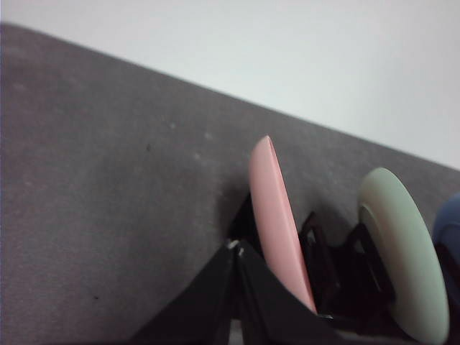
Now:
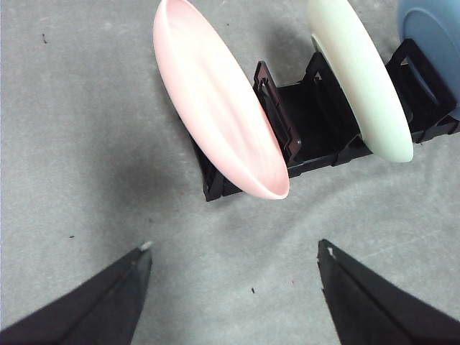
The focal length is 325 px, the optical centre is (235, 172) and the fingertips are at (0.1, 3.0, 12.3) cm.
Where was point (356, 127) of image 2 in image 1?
[392, 297]
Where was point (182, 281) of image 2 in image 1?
out of view
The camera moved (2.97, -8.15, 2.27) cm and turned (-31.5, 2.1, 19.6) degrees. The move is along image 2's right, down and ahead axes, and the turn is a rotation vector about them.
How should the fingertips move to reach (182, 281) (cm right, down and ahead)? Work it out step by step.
Same point in image 1: out of view, so can't triangulate
Estimated depth: about 31.5 cm
Right of the camera = (x - centre x) * depth / focal length = (182 - 235) * 31.5 / 325 = -5.1 cm
Down from the camera = (y - centre y) * depth / focal length = (281 - 172) * 31.5 / 325 = 10.6 cm
From the fingertips = (right, down, depth) - fingertips = (-5.1, 10.6, 31.5) - (0.1, 3.0, 12.3) = (-5.2, 7.6, 19.2) cm
Would closing now pinch that exact spot? no
